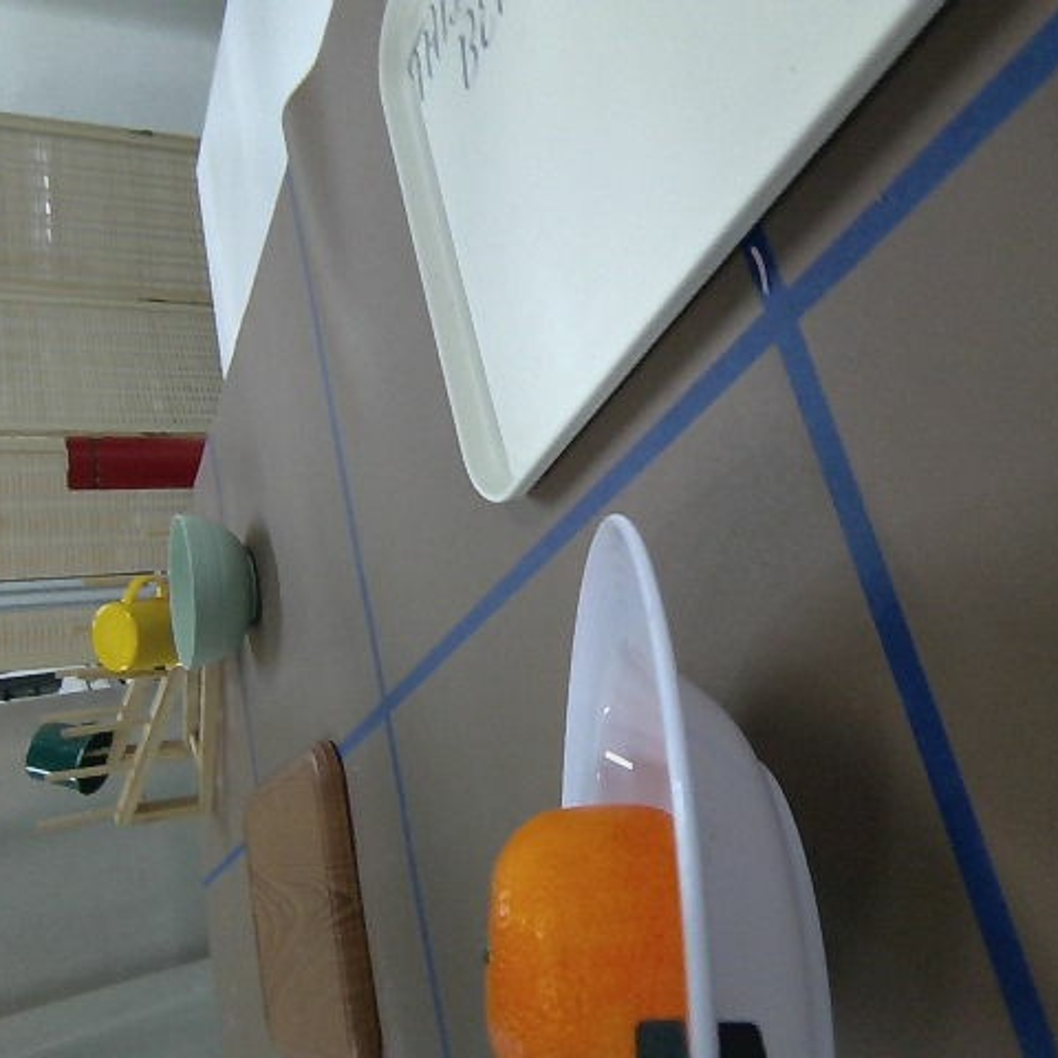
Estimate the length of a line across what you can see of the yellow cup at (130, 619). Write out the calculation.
Real size ≈ 8.5 cm
Edge pixels: (126, 588), (137, 671)
Apparent size = √((137 - 126)² + (671 - 588)²) = 84 px
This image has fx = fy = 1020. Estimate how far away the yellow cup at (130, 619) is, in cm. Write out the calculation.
Depth = focal length · real size / apparent size = 1020 · 8.5 / 84 = 103.2 cm
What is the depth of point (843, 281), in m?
0.259
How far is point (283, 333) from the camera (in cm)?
76.2
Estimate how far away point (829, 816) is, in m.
0.271
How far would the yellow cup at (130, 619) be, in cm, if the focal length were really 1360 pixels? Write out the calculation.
Depth = focal length · real size / apparent size = 1360 · 8.5 / 84 = 137.6 cm
